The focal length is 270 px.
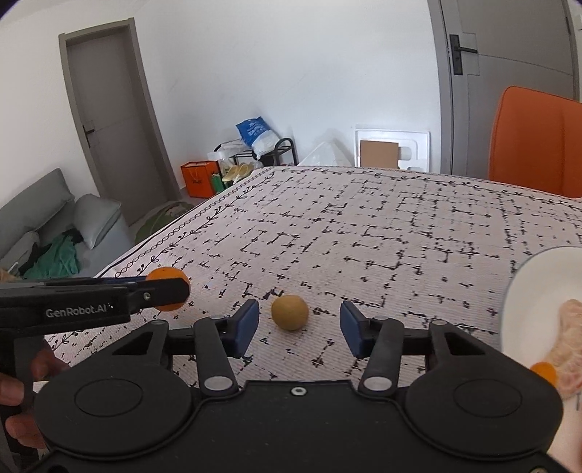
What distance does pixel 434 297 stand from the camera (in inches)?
7.30

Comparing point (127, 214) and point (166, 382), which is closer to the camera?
point (166, 382)

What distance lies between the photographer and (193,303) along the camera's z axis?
23.0 centimetres

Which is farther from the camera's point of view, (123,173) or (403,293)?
(123,173)

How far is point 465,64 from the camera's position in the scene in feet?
3.240

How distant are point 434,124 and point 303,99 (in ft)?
2.794

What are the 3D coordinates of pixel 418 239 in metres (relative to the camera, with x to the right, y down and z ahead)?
(0.115, -0.001, 0.245)

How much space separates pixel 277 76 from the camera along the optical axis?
1.611m

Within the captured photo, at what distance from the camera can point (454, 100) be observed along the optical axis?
113.7 centimetres

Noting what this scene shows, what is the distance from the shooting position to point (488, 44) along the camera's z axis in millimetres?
846

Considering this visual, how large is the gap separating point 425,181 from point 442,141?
4.029ft

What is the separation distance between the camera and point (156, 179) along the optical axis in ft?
7.813

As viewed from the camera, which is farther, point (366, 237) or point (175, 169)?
point (175, 169)

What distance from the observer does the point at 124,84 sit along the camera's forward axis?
1.800 m

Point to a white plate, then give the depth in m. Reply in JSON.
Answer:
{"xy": [524, 291], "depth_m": 0.133}

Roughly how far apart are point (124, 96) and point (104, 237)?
1.525 m

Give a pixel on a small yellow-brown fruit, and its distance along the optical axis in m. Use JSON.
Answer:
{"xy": [290, 311], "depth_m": 0.182}

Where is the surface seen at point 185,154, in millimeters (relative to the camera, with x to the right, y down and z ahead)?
(-1134, -857, 2454)

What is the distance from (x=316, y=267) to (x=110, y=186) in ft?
8.169
